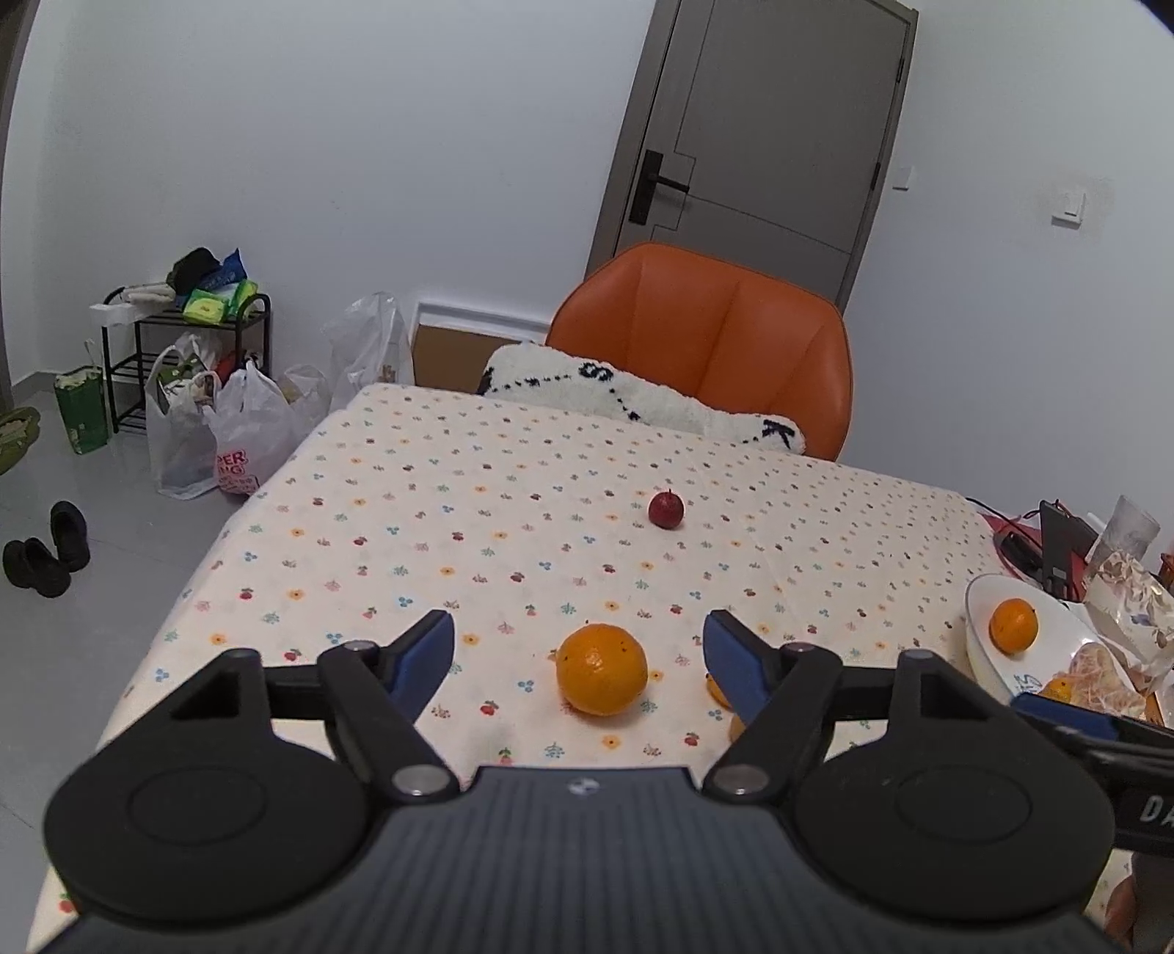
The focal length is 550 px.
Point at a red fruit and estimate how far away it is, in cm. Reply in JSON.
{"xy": [666, 508], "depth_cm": 35.8}
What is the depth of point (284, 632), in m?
0.213
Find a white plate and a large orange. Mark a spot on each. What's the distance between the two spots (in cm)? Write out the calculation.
White plate: pixel (1033, 660), depth ≈ 29.9 cm
Large orange: pixel (601, 667), depth ≈ 20.7 cm
Gap across the image ≈ 34.6 cm
Depth gap = 29.9 − 20.7 = 9.2 cm
Distance = √(gap across the image² + depth gap²) = √(34.6² + 9.2²) = 35.8 cm
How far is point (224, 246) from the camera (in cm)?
137.0
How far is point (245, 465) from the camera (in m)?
1.230
